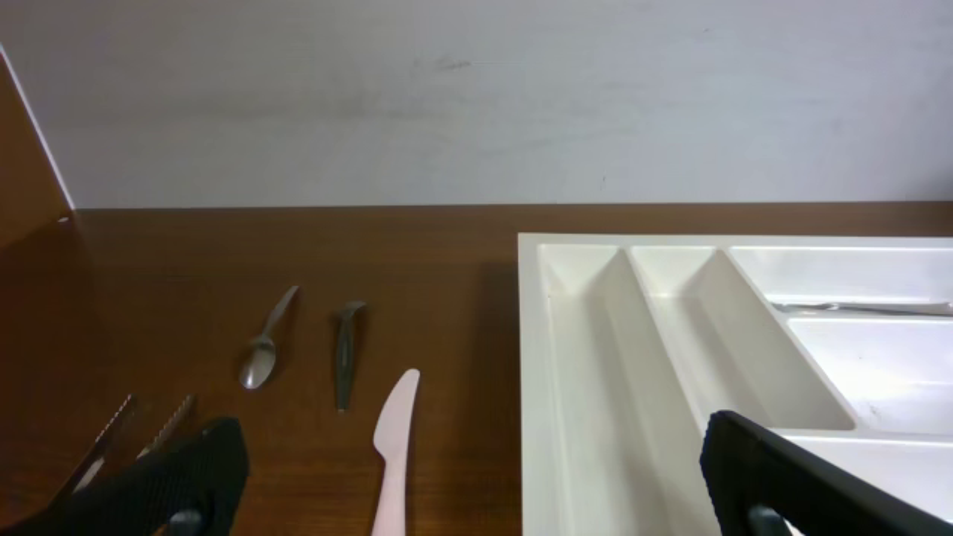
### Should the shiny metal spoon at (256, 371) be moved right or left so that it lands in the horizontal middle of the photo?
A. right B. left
A

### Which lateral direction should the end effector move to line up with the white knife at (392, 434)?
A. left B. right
A

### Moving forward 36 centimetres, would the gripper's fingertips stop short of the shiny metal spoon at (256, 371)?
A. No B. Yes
A

